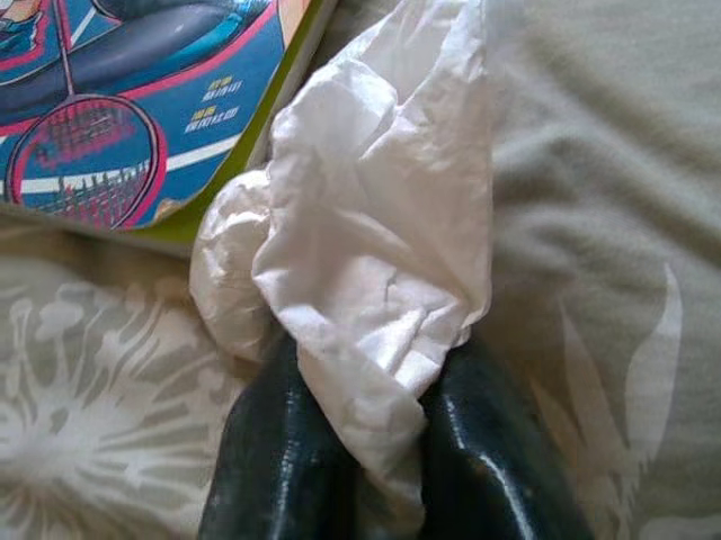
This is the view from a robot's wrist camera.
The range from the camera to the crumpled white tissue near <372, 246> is 8 cm.
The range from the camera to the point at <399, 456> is 6 cm.
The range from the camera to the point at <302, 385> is 6 cm.
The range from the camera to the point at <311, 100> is 8 cm.
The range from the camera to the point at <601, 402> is 9 cm.
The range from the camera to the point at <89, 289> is 11 cm.
